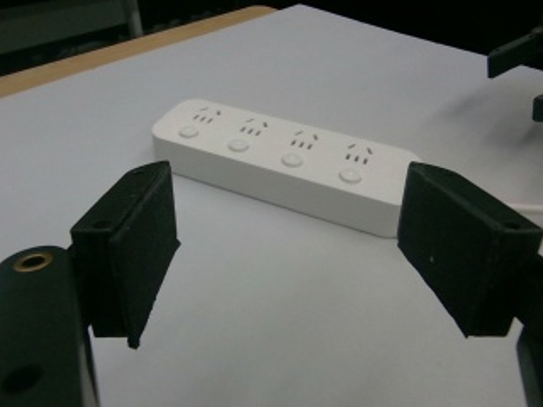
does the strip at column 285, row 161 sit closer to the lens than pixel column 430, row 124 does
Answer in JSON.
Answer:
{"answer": true}
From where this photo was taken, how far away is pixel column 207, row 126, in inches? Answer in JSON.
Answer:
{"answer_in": 11.5}
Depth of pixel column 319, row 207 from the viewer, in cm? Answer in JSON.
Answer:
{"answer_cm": 26.0}
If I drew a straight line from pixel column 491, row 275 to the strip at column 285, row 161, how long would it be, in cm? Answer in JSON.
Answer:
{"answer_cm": 19.2}
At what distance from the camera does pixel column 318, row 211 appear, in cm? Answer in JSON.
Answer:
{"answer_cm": 26.2}
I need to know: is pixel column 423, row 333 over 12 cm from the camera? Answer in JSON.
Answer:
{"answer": true}
